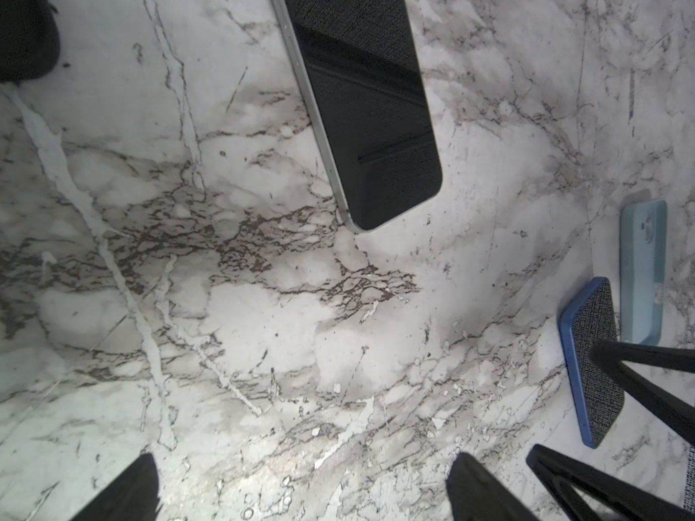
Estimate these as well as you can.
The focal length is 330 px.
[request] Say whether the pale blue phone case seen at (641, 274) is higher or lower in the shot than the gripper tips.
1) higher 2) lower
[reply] 1
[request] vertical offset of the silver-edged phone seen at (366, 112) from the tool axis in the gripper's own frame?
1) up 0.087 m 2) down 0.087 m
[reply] 1
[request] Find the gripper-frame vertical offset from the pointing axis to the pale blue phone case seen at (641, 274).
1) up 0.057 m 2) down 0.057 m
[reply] 2
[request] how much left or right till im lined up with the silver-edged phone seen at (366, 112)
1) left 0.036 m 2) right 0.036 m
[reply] 2
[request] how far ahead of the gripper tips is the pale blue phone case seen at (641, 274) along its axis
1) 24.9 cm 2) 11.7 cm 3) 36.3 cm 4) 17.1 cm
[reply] 1
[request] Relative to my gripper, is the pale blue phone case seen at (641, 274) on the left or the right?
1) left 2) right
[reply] 2
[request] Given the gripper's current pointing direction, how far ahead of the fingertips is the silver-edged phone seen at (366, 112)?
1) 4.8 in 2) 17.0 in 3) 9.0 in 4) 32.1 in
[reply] 1
